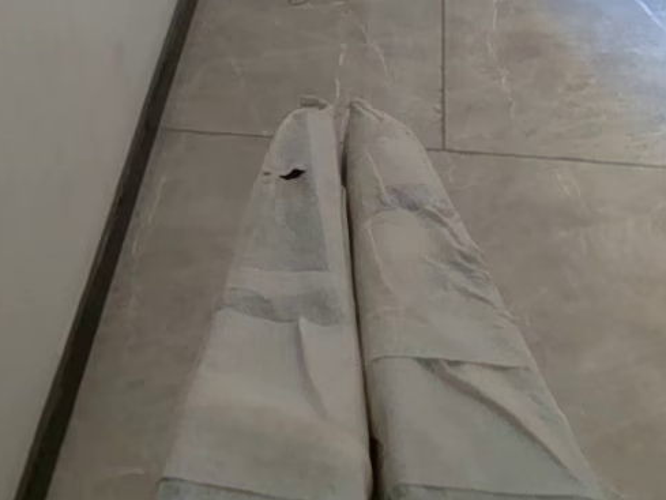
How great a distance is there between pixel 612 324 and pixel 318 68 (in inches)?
20.20

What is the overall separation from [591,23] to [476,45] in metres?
0.18

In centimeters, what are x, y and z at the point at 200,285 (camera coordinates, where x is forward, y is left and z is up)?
(97.0, 14.8, -3.9)

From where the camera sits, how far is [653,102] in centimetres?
118.2

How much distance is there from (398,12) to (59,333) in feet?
2.35

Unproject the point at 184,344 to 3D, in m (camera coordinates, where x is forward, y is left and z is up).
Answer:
(0.922, 0.157, -0.098)

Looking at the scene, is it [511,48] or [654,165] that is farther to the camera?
[511,48]

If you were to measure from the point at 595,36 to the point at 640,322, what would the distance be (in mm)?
490

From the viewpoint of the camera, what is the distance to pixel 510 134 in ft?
3.73

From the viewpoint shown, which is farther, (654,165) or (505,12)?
(505,12)

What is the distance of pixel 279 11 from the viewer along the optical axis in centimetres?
128.5

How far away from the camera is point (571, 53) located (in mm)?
1243

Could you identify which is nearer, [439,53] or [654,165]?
[654,165]

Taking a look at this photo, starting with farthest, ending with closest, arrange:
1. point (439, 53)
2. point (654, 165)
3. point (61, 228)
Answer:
point (439, 53) > point (654, 165) > point (61, 228)

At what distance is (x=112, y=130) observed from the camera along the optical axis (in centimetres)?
95.8

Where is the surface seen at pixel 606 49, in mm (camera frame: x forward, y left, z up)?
(1250, -377, 280)

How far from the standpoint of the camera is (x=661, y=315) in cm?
97.0

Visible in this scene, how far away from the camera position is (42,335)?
0.80 metres

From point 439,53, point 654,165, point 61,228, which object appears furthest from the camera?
point 439,53

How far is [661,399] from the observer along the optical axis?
0.91 metres

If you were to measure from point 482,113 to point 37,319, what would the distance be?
640 mm

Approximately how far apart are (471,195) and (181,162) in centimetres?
35.5

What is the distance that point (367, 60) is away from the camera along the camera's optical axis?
4.010ft
